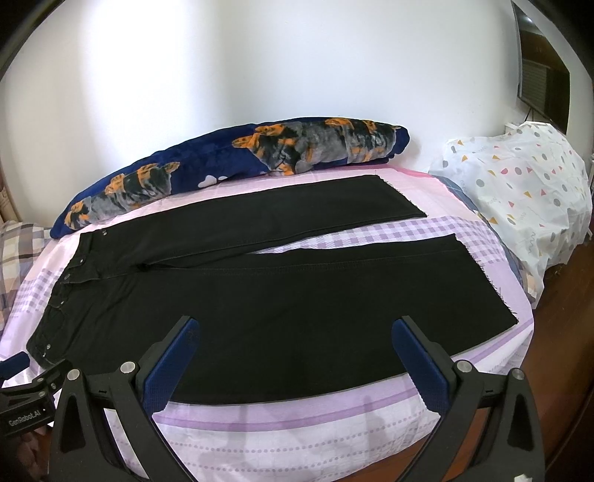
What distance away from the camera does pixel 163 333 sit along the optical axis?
23.9 cm

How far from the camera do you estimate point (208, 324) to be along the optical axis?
24.9 cm

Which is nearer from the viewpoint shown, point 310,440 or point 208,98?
point 310,440

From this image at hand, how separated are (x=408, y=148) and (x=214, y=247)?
0.699 metres

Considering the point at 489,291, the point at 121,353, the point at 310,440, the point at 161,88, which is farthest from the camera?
the point at 161,88

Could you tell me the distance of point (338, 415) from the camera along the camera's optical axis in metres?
0.161

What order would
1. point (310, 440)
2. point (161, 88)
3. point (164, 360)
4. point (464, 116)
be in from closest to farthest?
point (164, 360)
point (310, 440)
point (161, 88)
point (464, 116)

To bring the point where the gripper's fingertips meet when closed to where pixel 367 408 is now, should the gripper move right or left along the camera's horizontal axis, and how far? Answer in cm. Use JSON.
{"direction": "right", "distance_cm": 6.3}

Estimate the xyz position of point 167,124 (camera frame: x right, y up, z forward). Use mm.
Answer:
(-359, 359, 500)

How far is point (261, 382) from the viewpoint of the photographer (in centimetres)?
19.5

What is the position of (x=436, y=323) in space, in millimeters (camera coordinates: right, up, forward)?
(164, -83, 221)

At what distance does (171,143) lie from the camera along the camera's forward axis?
537mm

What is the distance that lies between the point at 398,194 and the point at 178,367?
0.488 m

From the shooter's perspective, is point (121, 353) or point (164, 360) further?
point (121, 353)

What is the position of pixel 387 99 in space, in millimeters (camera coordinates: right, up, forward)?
(280, 467, 545)

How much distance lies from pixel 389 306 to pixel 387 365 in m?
0.075

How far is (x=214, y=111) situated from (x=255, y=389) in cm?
63.2

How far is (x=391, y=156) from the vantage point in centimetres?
57.3

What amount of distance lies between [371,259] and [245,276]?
17.3cm

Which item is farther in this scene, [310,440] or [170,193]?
[170,193]

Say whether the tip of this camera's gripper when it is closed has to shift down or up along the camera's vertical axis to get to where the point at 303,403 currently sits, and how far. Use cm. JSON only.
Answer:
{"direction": "down", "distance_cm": 10.0}

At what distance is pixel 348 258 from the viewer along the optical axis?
31.0 centimetres

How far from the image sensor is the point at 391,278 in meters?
0.277

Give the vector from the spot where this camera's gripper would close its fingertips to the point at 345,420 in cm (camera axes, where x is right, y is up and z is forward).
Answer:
(4.3, -11.0, 2.7)

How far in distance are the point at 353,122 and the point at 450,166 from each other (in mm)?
418

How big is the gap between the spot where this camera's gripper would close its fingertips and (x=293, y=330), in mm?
117

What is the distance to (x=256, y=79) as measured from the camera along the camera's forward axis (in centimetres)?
47.3
